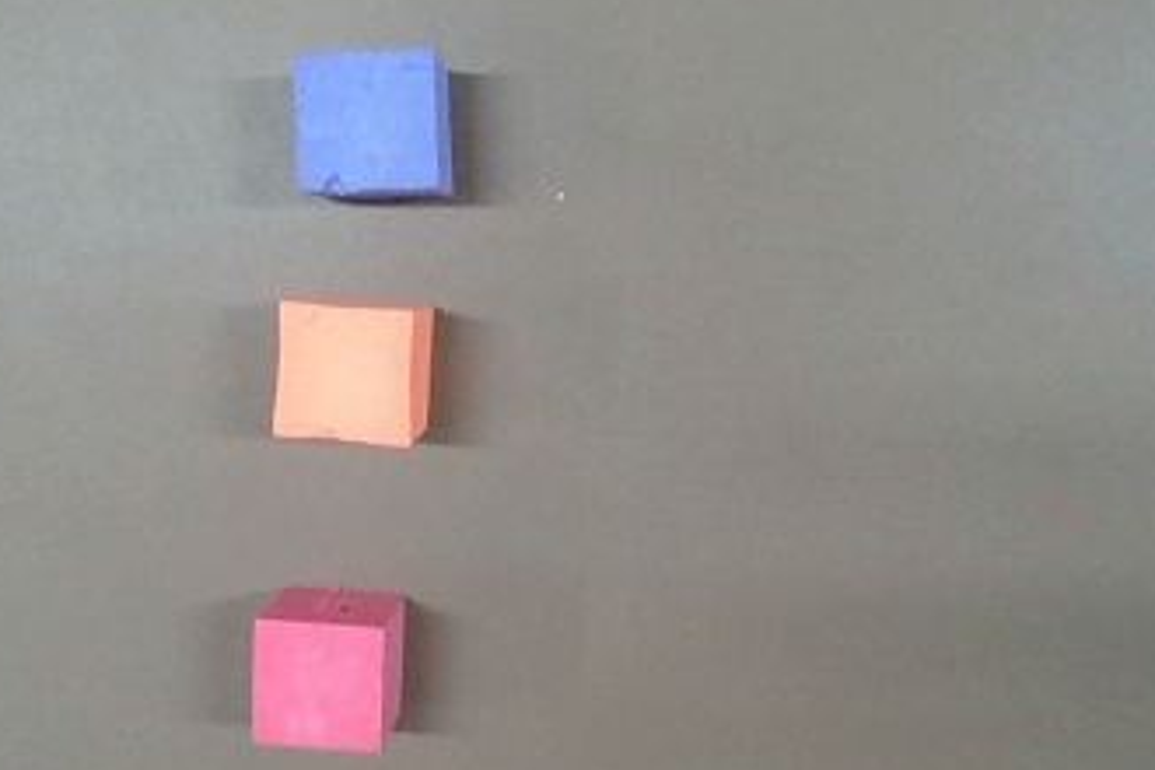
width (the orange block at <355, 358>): 7cm
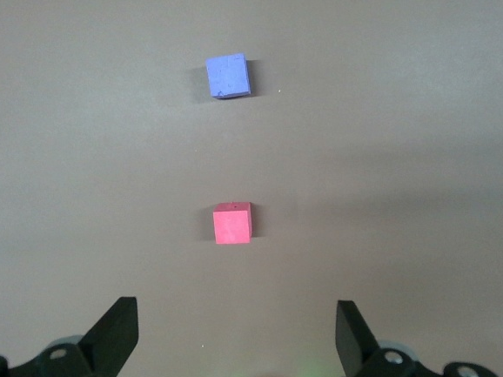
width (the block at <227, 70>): 6cm
